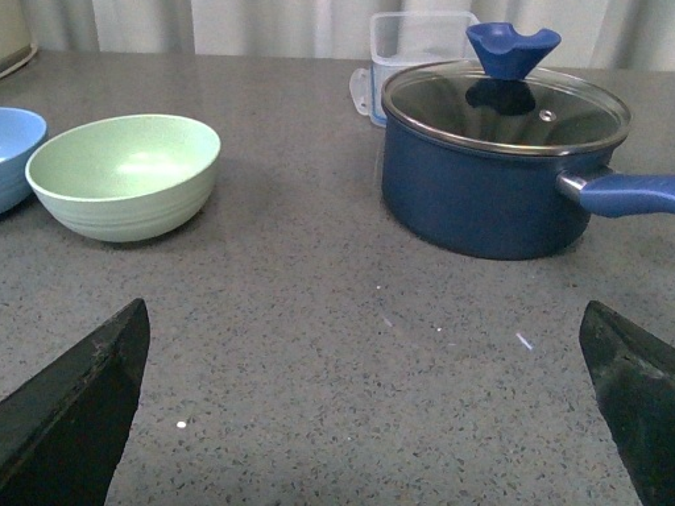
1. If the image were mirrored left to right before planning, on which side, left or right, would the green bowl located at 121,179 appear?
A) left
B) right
B
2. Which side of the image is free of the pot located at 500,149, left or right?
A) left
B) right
A
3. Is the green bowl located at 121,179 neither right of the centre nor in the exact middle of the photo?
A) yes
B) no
A
